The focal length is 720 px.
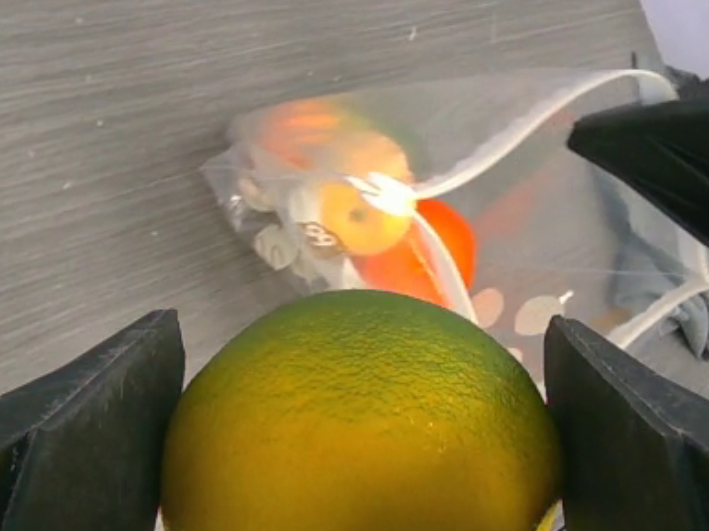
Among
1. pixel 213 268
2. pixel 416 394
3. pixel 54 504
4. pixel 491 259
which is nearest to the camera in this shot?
pixel 54 504

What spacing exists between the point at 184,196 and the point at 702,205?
28.4cm

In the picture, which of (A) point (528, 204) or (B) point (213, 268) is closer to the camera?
(B) point (213, 268)

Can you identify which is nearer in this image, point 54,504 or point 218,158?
point 54,504

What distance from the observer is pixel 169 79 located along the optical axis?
442 mm

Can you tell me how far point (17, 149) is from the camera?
1.272 ft

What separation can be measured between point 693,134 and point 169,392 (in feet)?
0.754

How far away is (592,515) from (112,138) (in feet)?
1.212

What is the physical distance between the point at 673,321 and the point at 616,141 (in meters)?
0.394

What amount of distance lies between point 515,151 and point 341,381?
516mm

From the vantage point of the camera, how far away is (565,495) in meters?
0.126

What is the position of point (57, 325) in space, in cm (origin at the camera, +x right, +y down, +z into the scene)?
(-15.7, 3.1, 38.2)

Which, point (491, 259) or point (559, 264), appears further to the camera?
point (559, 264)

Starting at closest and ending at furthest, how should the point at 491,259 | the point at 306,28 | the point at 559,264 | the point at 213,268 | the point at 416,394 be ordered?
the point at 416,394
the point at 213,268
the point at 306,28
the point at 491,259
the point at 559,264

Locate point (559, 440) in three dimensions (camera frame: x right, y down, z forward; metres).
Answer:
(0.036, 0.031, 0.127)

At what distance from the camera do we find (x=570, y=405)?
124mm

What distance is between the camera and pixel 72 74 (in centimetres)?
41.1

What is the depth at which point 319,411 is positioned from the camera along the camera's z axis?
0.108 metres

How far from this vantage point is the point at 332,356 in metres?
0.113

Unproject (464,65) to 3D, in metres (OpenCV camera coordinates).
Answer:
(0.090, -0.164, 0.582)

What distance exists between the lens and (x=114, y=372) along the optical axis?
110 millimetres

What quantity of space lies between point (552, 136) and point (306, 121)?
0.303 meters

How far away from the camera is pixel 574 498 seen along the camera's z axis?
122 millimetres
